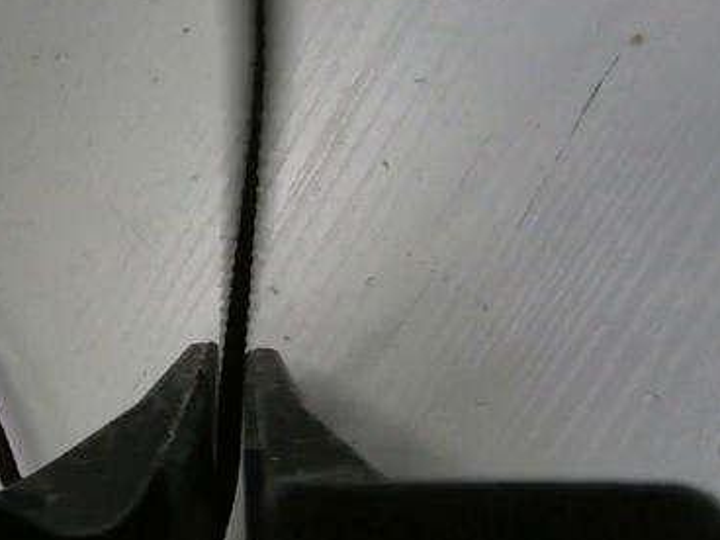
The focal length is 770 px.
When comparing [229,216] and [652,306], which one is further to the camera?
[229,216]

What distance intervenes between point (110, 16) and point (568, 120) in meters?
0.115

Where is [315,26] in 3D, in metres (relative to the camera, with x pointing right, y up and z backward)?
(-0.010, 0.055, -0.175)

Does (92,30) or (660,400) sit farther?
(92,30)

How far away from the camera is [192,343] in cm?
16.3

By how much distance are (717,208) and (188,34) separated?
0.120 meters

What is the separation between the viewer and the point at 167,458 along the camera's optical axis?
0.350 feet

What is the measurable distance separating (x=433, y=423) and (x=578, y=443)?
25mm

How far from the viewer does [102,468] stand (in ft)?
0.290

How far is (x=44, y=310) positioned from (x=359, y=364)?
0.078m

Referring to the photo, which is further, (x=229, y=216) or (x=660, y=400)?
(x=229, y=216)

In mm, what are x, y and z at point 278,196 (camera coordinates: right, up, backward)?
(-18, 16, -166)

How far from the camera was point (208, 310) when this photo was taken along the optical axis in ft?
0.537

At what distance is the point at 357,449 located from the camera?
0.093 m

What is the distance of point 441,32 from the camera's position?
6.56 inches

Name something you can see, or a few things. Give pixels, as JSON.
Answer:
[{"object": "cable", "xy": [257, 100]}]

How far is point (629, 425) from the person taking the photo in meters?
0.139

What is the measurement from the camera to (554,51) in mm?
159
